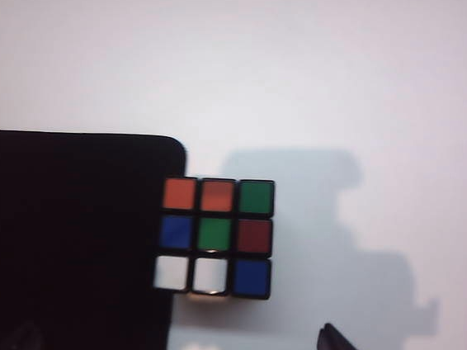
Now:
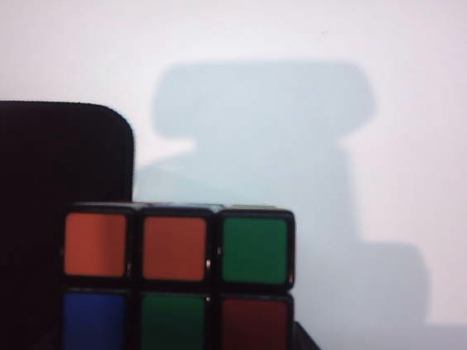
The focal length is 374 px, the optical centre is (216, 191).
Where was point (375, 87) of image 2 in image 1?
[327, 129]
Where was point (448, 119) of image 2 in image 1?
[371, 147]
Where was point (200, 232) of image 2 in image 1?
[226, 186]
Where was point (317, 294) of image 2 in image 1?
[294, 249]
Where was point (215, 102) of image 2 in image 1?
[235, 136]
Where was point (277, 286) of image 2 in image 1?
[265, 214]
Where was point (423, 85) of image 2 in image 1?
[356, 128]
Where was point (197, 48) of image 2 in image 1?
[225, 106]
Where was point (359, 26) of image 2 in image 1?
[318, 95]
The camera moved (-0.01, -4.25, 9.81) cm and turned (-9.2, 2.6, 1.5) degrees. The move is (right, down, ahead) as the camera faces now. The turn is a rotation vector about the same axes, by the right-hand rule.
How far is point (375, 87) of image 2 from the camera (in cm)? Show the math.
Same point in image 1: (327, 129)
Lens distortion: small
Without the rotation = (327, 129) rotated by (9.2, -2.6, -1.5) degrees = (310, 63)
Parallax in x = 310 - 375 = -65 px
Pixels from centre = 310 - 216 = 94 px
Depth = (focal length × move right - pixels from centre × move ahead) / parallax = (374 × (-0.01) - 94 × 9.81) / (-65) = (-3.74 - 922.14) / (-65) = -925.88 / (-65) = 14.2 cm
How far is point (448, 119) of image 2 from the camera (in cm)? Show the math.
Same point in image 1: (371, 147)
Lens distortion: small
Without the rotation = (371, 147) rotated by (9.2, -2.6, -1.5) degrees = (354, 82)
Parallax in x = 354 - 448 = -94 px
Pixels from centre = 354 - 216 = 138 px
Depth = (focal length × move right - pixels from centre × move ahead) / parallax = (374 × (-0.01) - 138 × 9.81) / (-94) = (-3.74 - 1353.78) / (-94) = -1357.52 / (-94) = 14.4 cm
